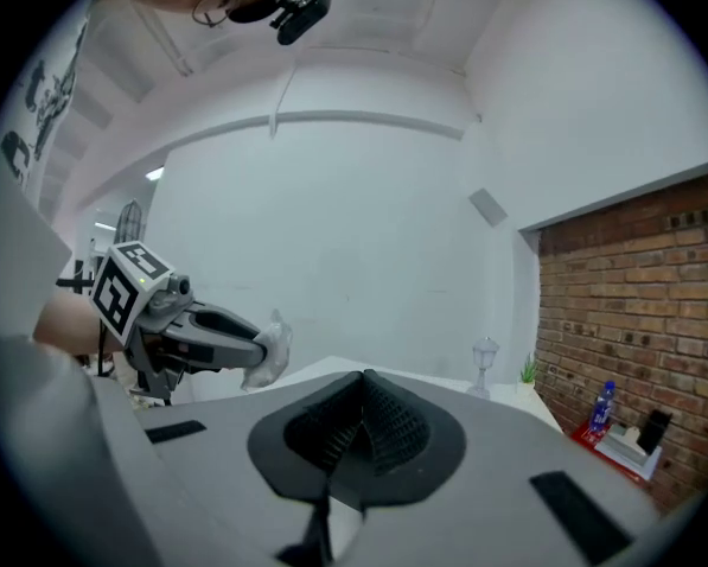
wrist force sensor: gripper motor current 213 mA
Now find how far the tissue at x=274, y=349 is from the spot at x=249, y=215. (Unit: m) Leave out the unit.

1.129

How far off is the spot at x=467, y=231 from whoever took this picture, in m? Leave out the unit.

1.024

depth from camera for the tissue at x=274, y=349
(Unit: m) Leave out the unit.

0.178

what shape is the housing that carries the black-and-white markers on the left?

It's boxy, with flat faces like a cube.

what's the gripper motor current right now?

213 mA

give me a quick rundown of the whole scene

A wide fisheye view looks over a dark ridged gripper toward a white table against a white wall. Another gripper with black-and-white markers is on the left, and a small white lantern-like ornament and a green plant sit on the table. On the right there's a brick wall with a blue bottle and a clipboard-like item near it.

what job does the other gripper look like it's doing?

Picking up crumpled white material

